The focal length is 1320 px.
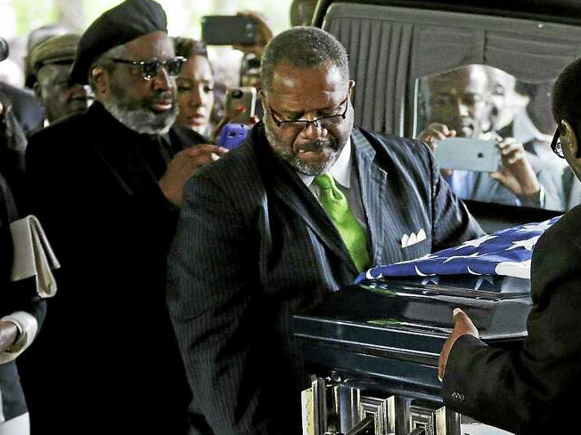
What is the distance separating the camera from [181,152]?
356cm

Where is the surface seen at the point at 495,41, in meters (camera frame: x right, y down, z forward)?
(0.56, -0.48, 3.56)

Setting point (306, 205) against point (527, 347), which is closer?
point (527, 347)

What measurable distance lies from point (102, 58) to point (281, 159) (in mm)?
1385

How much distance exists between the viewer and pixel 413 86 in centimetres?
363

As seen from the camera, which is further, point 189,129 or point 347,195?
point 189,129

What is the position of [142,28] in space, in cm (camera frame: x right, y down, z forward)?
(-45, -57, 403)

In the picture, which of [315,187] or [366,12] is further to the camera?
[366,12]

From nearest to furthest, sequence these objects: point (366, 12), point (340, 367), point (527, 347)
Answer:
point (527, 347), point (340, 367), point (366, 12)

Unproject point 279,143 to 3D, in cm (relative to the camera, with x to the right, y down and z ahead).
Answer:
(-2, -16, 279)

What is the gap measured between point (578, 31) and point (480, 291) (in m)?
1.18

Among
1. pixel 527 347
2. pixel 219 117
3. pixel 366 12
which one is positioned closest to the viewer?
pixel 527 347

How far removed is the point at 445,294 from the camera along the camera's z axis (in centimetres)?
262

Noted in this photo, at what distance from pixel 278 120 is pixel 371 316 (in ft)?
1.58

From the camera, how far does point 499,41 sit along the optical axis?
3.56m

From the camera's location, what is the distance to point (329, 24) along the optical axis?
12.0 feet

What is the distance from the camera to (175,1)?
30342 millimetres

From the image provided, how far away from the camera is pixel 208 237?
2.75m

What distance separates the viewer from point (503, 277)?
2.67 m

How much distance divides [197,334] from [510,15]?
54.8 inches

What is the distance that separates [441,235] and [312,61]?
63 centimetres

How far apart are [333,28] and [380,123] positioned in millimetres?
291

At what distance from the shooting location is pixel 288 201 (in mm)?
2786
